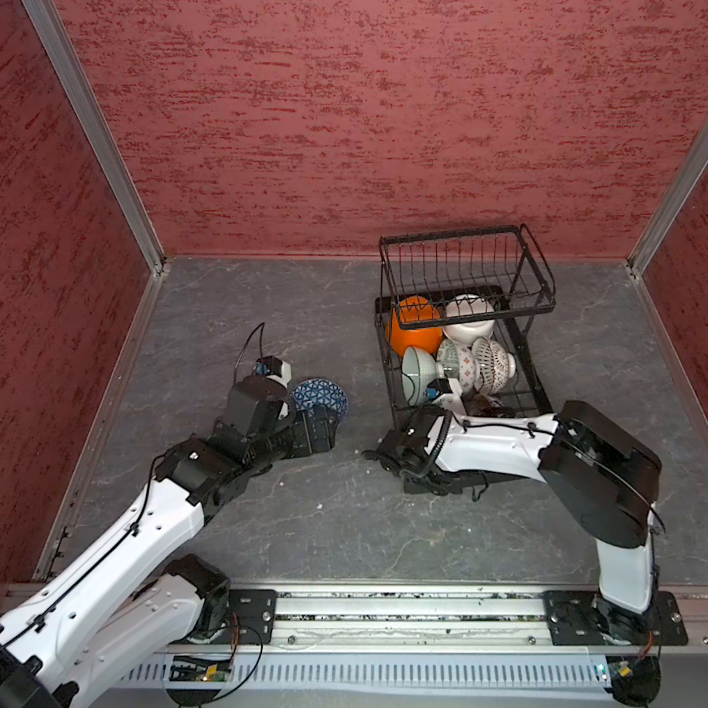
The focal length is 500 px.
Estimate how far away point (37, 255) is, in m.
0.840
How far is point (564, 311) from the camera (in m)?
1.141
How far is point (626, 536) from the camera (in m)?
0.503
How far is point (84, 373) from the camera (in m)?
0.981
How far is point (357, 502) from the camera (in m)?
0.867
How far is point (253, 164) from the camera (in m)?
1.062
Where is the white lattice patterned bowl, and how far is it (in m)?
(493, 364), 0.922 m
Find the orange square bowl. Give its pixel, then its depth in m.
(430, 341), 1.003 m
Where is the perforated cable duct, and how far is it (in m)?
(583, 670), 0.718 m
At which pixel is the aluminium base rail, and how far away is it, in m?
(307, 617), 0.764 m
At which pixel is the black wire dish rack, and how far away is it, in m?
(430, 282), 0.927 m
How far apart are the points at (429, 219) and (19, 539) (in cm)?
97.7
